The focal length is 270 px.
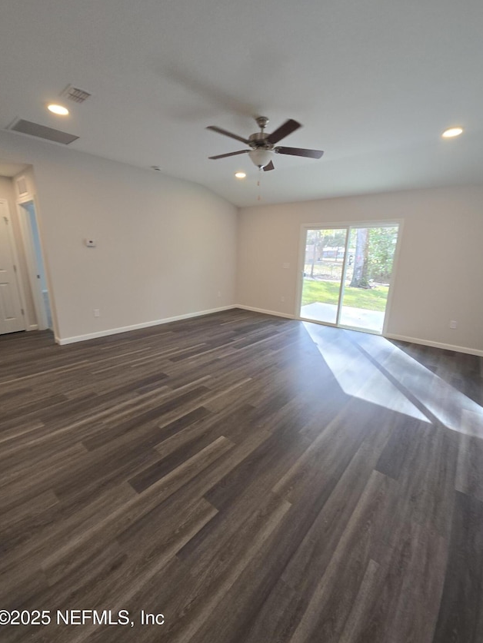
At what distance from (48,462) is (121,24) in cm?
311

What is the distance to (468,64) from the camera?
1.99m

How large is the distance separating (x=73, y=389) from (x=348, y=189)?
5309mm

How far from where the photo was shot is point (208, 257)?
6.34m

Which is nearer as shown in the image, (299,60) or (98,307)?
(299,60)

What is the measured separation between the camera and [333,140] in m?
3.38

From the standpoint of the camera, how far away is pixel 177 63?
6.93ft

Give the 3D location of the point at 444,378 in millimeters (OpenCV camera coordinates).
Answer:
(2644, 736, 3477)

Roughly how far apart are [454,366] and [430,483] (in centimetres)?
269

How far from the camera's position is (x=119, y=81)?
2332 millimetres

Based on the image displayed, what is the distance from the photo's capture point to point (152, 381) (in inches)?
126

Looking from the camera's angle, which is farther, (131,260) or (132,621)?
(131,260)

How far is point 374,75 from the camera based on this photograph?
2156 mm

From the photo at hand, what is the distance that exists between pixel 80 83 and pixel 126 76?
0.47 m

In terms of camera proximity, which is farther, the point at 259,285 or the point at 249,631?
the point at 259,285

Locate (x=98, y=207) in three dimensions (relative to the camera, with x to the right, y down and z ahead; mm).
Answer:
(-2362, -1878, 4371)

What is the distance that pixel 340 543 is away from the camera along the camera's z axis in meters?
1.47

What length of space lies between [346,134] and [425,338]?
11.7 feet

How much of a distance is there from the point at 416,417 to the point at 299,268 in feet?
13.4

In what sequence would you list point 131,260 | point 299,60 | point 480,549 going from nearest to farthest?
1. point 480,549
2. point 299,60
3. point 131,260

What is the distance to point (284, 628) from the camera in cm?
113

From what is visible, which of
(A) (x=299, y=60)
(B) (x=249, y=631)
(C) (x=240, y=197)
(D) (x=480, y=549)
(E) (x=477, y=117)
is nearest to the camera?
(B) (x=249, y=631)

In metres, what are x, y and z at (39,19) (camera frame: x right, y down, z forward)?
(-1.32, -1.98, 1.73)
